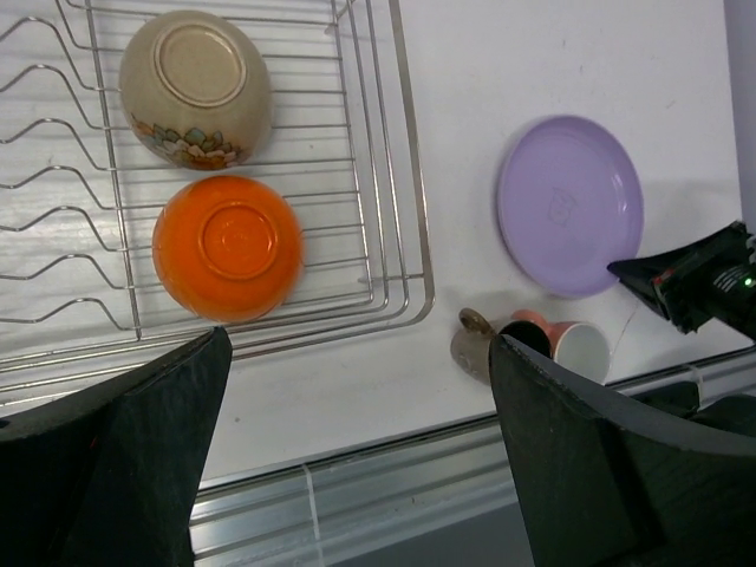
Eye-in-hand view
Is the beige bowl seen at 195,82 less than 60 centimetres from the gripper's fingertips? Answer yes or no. Yes
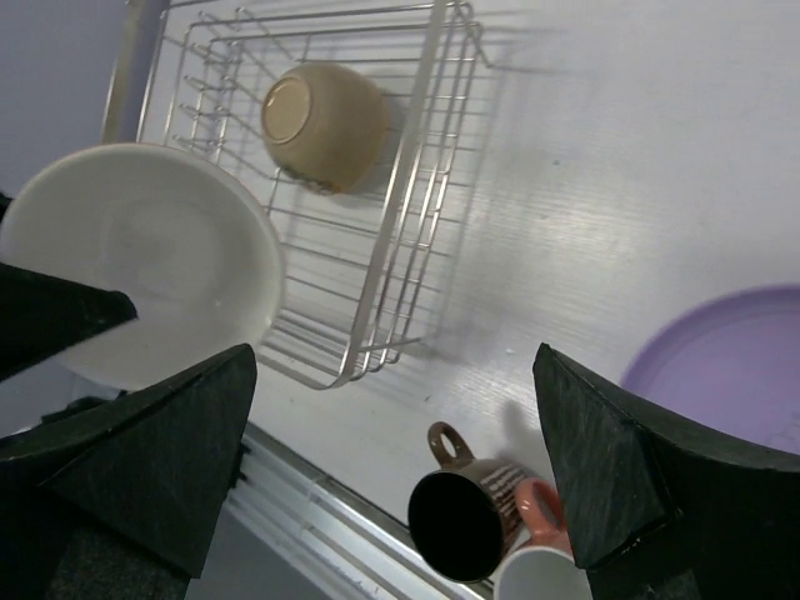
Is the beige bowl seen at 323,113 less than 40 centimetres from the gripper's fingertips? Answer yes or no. Yes
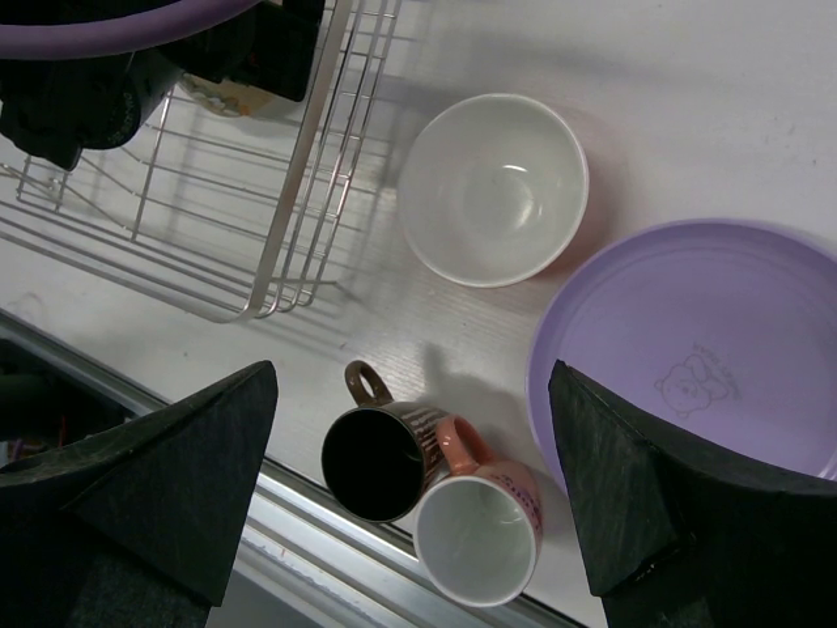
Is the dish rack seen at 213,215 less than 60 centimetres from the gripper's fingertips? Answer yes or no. Yes
